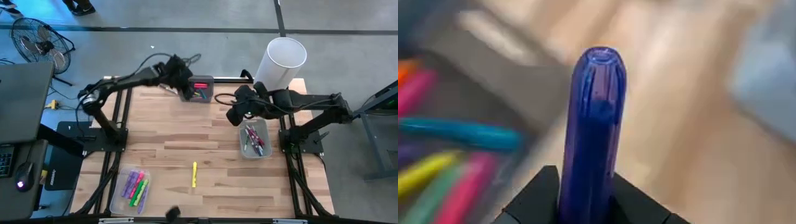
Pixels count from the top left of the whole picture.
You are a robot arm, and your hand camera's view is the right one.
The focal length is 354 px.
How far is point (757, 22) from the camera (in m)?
0.425
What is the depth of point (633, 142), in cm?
31.7
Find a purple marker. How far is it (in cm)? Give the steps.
Location: (588, 169)
Edges: (561, 176), (610, 182)
Size in pixels = √((610 − 561)² + (182 − 176)²) = 49 px
True size ≈ 1.0 cm
Distance from the camera = focal length × true size / size in pixels = 354 × 1.0 / 49 = 7.2 cm
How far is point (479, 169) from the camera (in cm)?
25.7
